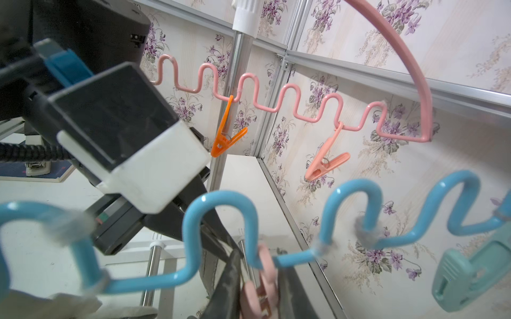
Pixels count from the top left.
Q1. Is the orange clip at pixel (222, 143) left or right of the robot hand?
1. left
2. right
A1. 1.

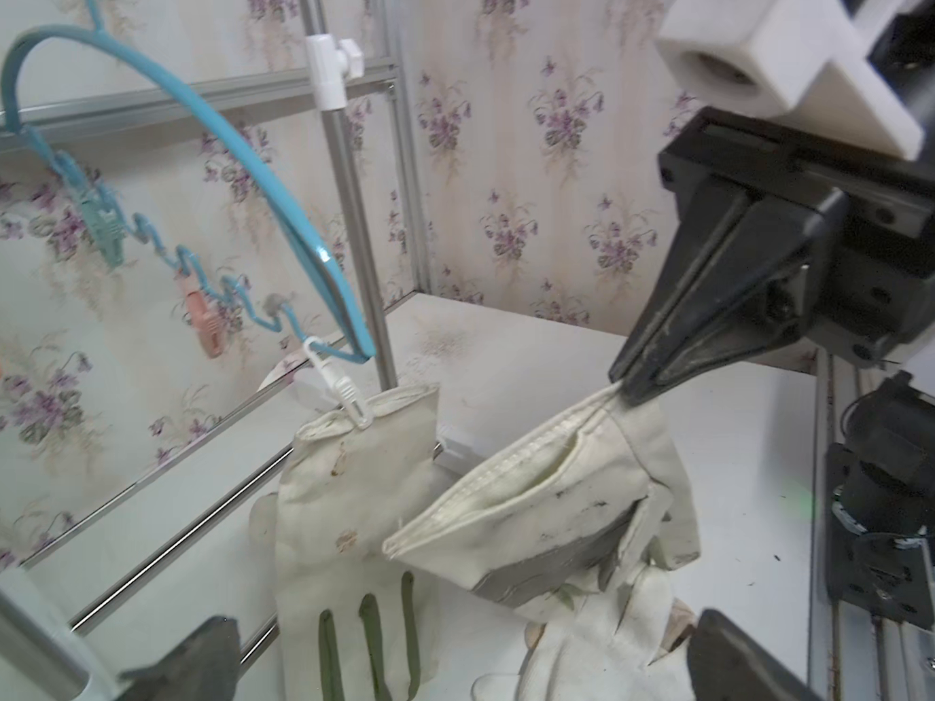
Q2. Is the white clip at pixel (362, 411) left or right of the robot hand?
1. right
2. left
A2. 2.

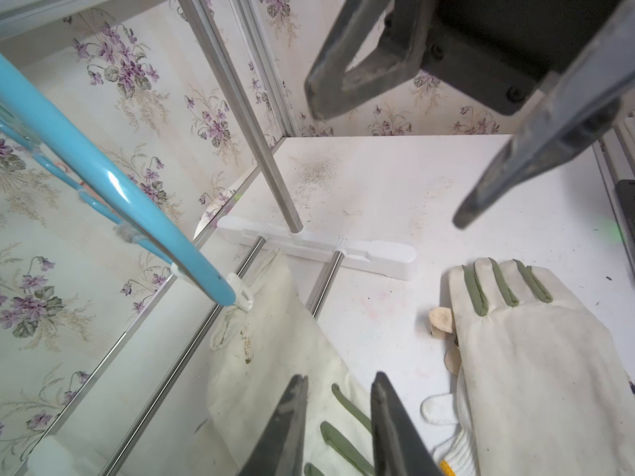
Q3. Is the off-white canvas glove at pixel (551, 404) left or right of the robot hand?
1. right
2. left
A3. 1.

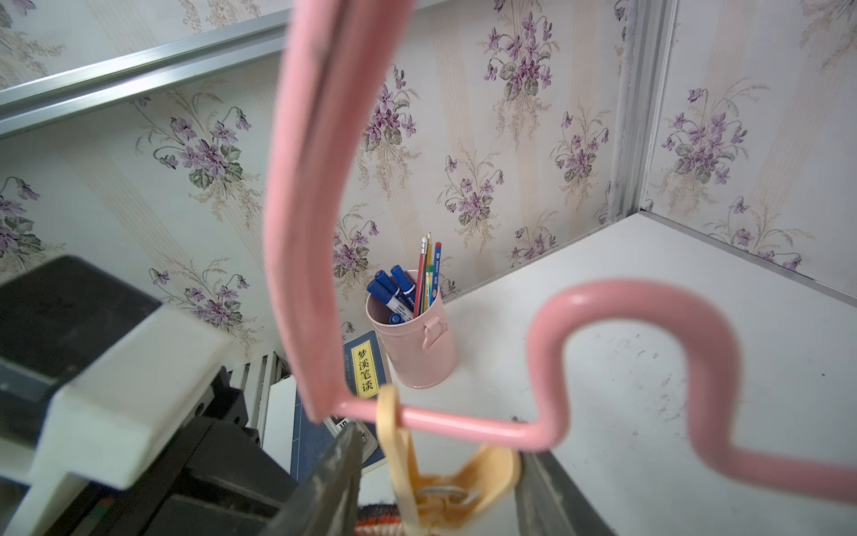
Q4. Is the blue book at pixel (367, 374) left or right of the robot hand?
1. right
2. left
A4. 2.

